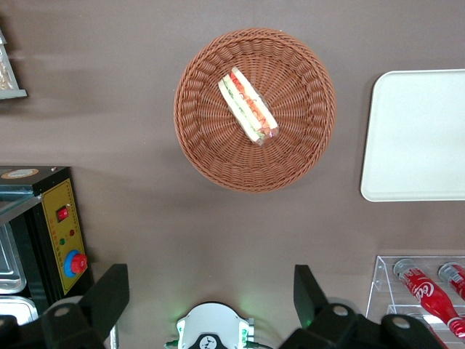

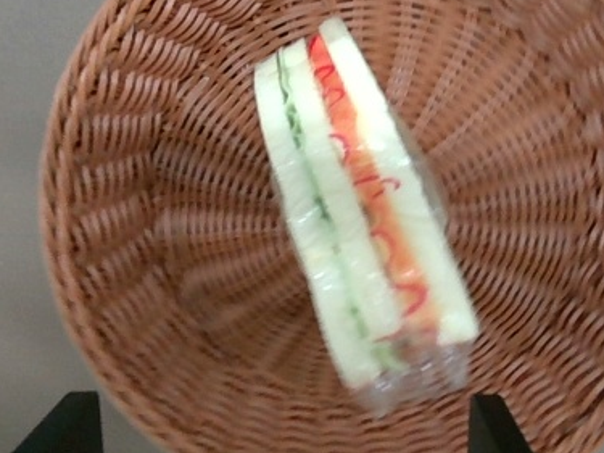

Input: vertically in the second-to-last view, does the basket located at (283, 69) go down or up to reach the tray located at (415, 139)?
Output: down
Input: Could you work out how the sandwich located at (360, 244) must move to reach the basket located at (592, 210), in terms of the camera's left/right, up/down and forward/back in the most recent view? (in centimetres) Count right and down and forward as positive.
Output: (11.7, -1.1, 9.0)
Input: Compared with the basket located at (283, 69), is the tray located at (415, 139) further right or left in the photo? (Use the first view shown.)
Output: right
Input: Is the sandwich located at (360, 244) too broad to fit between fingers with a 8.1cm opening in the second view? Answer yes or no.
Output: no
